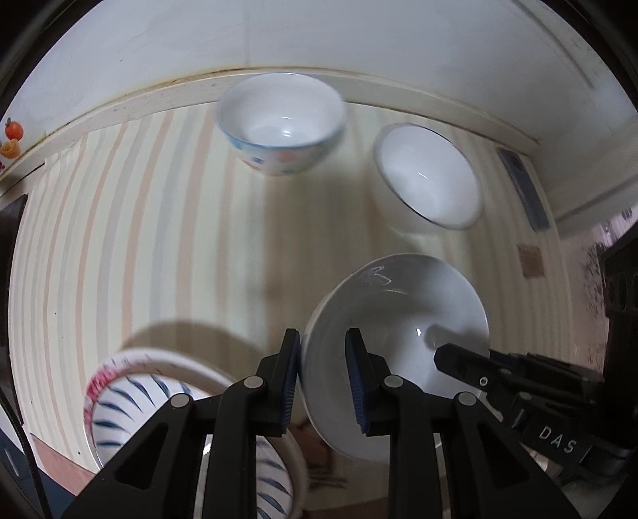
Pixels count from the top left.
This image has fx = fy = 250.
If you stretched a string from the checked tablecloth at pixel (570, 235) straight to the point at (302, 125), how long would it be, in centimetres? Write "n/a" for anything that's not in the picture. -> n/a
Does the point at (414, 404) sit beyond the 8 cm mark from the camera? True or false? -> False
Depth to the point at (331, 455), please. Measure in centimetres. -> 17.8
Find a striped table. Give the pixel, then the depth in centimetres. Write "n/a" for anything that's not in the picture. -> (160, 239), 19.6 cm
